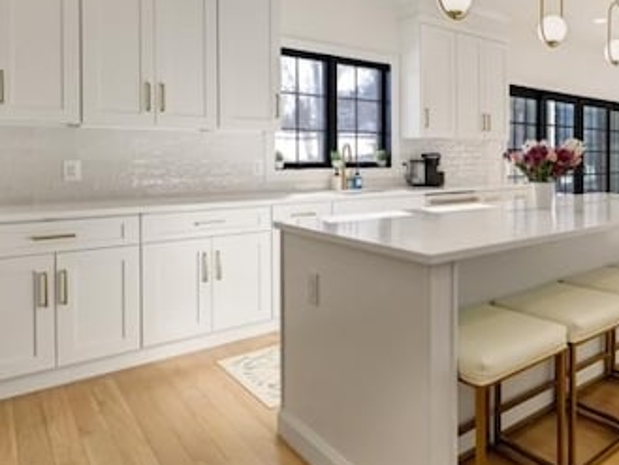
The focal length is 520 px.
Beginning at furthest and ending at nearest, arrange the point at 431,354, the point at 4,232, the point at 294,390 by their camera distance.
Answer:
1. the point at 4,232
2. the point at 294,390
3. the point at 431,354

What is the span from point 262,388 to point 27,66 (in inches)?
84.7

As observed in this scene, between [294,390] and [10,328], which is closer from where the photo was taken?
[294,390]

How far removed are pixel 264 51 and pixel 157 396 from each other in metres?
2.30

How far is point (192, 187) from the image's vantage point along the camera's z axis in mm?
3979

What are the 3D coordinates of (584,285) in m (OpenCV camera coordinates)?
(1.29, 0.25, 2.27)

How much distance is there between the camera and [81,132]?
3.59 m

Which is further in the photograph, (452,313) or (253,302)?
(253,302)

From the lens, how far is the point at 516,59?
5784 millimetres

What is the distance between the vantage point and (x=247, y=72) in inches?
147

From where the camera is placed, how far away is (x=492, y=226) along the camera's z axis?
6.74 ft

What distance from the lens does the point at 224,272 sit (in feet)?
11.7

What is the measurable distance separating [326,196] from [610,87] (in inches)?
220

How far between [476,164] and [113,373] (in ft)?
12.5

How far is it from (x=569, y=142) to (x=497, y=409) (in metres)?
1.45

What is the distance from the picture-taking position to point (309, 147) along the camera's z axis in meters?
4.46

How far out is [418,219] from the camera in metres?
2.35

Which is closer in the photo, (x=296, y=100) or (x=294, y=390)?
(x=294, y=390)

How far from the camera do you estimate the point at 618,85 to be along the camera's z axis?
22.8ft

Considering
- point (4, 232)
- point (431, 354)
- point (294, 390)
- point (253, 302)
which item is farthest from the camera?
point (253, 302)

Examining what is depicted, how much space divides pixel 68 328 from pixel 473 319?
7.33ft

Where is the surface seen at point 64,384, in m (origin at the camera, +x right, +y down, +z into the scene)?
(-1.24, 0.78, 3.24)

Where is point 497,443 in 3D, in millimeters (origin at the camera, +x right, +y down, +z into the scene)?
(817, 896, 2223)
